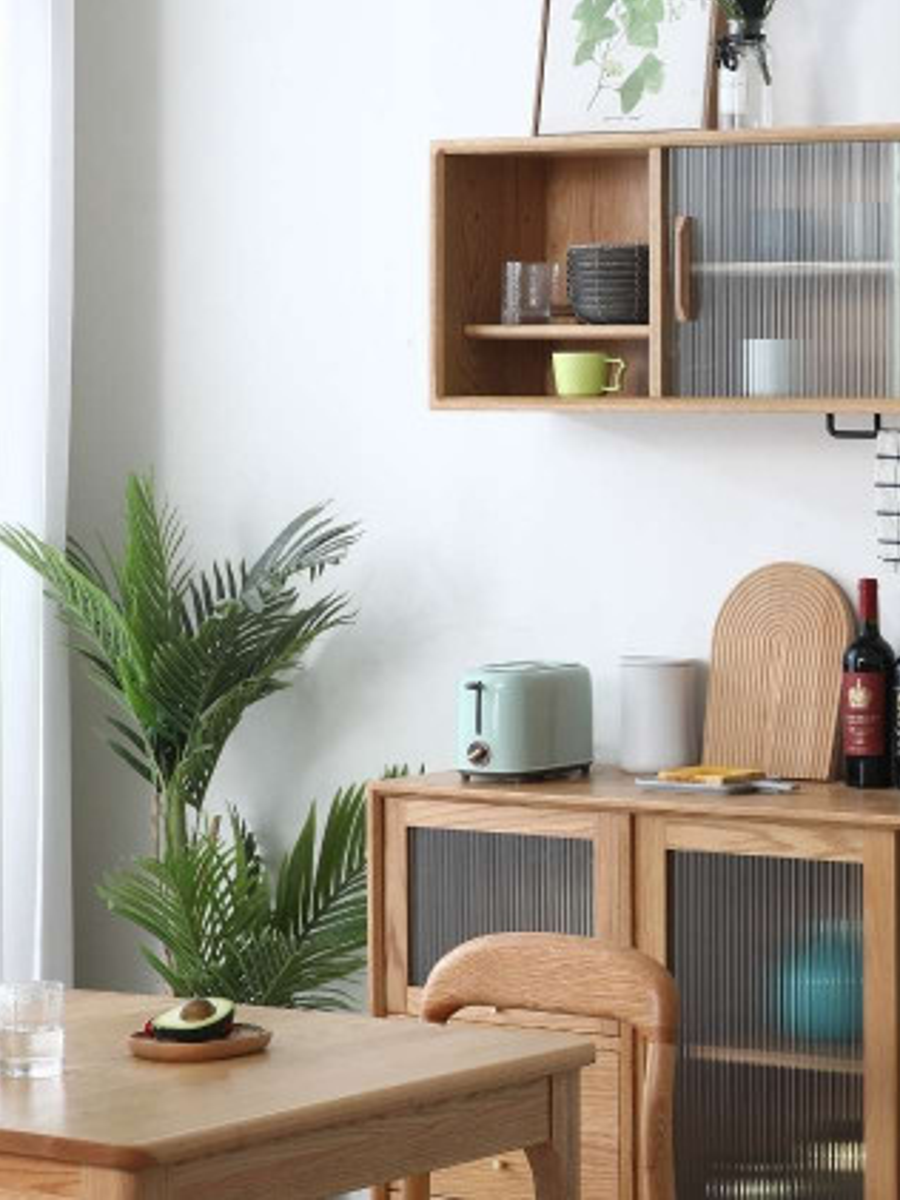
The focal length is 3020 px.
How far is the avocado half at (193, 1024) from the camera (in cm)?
383.8
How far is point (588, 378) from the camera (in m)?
5.266
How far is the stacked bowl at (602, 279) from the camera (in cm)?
519.5
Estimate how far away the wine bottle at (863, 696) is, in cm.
509.4
